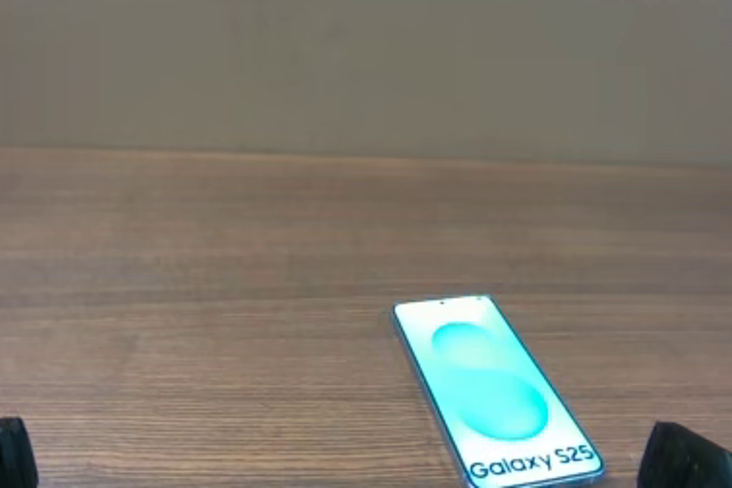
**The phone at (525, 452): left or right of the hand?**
right

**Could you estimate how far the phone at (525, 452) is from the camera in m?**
about 0.308m

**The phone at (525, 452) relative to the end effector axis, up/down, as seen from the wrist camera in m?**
down by 0.161m

